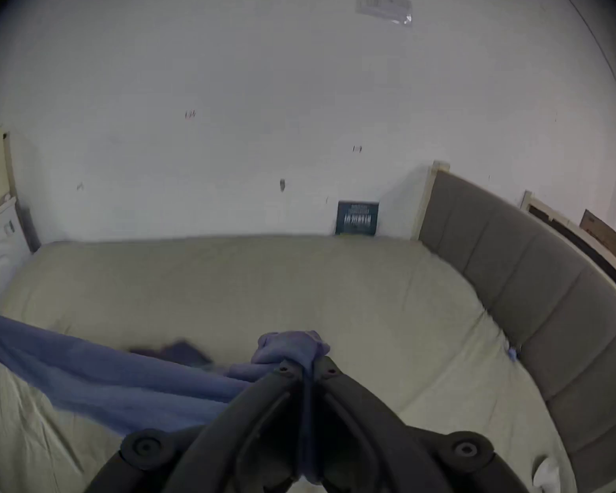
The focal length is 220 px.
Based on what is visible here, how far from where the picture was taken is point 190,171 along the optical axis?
74.3 centimetres

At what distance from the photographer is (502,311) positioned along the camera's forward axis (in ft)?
1.36

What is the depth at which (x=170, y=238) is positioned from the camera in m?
0.83

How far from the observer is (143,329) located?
397 mm

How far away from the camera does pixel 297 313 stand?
0.49 meters

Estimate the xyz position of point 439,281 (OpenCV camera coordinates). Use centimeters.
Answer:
(39.5, 10.0, 59.8)

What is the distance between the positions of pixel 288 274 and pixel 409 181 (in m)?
0.64

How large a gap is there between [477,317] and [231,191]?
0.89m

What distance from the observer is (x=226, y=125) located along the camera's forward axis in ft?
2.25

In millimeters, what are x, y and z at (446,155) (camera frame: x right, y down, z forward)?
(592, -401, 803)

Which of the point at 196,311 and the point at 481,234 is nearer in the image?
the point at 196,311

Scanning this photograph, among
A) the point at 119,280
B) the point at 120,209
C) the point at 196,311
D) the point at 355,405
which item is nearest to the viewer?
the point at 355,405

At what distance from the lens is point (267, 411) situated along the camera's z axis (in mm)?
60

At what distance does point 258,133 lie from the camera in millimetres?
717

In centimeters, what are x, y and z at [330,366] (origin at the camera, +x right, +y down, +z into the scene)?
(1.0, 5.5, 9.2)

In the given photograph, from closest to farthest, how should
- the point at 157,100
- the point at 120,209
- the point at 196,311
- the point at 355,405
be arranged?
the point at 355,405, the point at 196,311, the point at 157,100, the point at 120,209

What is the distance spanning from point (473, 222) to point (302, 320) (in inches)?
22.77

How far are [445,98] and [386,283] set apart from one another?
79.5 centimetres

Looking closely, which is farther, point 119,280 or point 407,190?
point 407,190

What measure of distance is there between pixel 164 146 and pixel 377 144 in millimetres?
802

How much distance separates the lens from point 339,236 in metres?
0.87

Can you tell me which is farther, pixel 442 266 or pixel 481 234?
pixel 442 266

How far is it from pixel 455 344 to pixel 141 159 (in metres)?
1.16
